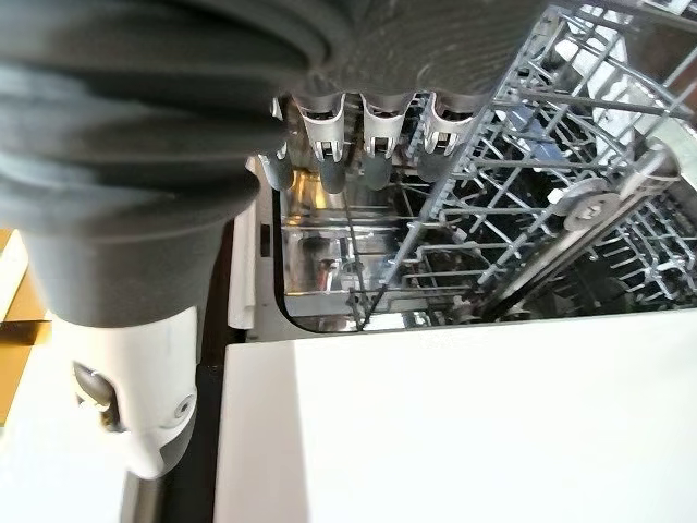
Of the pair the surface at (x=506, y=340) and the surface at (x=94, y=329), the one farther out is the surface at (x=506, y=340).
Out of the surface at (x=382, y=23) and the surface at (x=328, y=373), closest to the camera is the surface at (x=382, y=23).
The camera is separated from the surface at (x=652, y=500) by 190 mm.
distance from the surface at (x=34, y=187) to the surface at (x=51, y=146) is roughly 7 mm
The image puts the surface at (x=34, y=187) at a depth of 49 mm.
